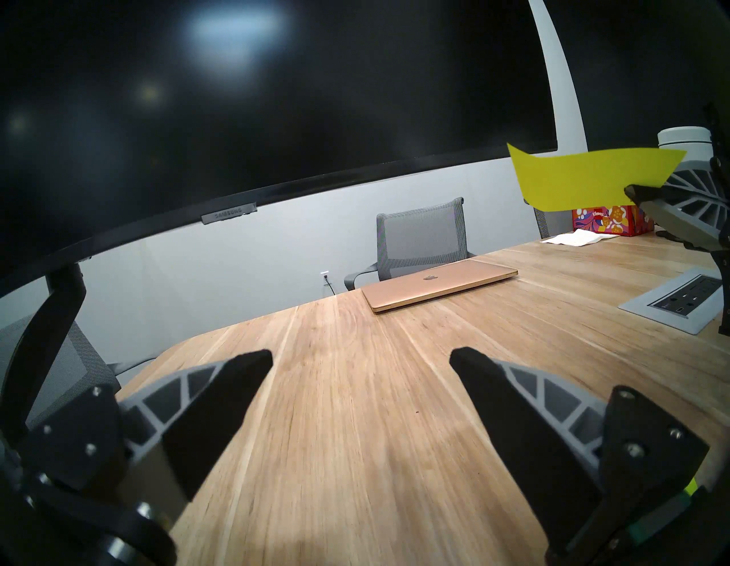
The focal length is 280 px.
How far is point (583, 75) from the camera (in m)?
0.954
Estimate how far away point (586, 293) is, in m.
0.392
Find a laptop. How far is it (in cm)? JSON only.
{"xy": [457, 280], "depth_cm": 56.9}
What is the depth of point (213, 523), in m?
0.164
